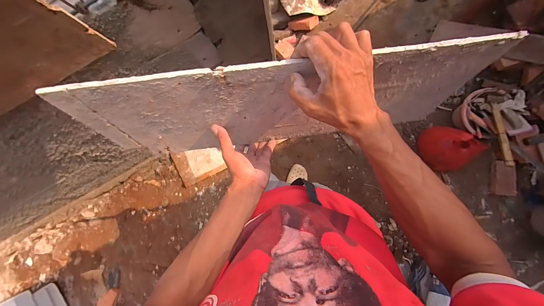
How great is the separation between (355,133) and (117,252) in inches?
63.05

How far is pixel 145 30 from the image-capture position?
1.645 feet

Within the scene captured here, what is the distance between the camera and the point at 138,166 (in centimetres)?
136.2

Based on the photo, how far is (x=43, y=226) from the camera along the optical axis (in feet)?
4.53

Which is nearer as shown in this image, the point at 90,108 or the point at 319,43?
the point at 319,43

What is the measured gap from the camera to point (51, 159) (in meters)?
0.79

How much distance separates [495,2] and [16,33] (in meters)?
1.77

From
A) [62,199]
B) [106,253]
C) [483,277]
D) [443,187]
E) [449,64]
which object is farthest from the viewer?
[106,253]

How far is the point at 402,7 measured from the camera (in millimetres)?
1343

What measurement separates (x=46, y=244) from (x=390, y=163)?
6.316ft

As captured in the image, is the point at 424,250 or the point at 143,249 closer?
the point at 424,250

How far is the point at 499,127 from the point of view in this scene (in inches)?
42.39

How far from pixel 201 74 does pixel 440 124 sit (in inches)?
58.73

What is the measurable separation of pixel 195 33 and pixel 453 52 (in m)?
0.55

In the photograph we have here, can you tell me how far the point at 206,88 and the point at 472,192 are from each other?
1.56 m

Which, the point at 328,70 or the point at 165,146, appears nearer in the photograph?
the point at 328,70

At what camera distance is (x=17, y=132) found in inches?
23.21

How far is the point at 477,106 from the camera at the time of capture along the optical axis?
117.4cm

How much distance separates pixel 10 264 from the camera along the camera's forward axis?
4.514 ft

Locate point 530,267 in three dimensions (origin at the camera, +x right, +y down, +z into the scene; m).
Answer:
(1.417, 0.628, 1.269)

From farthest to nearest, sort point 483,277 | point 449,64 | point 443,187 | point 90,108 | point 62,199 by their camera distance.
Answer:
point 62,199
point 449,64
point 90,108
point 443,187
point 483,277

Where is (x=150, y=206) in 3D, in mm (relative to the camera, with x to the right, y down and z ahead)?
(-735, 327, 1399)

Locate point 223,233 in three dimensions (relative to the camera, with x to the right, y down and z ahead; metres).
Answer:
(-0.080, 0.131, 0.379)
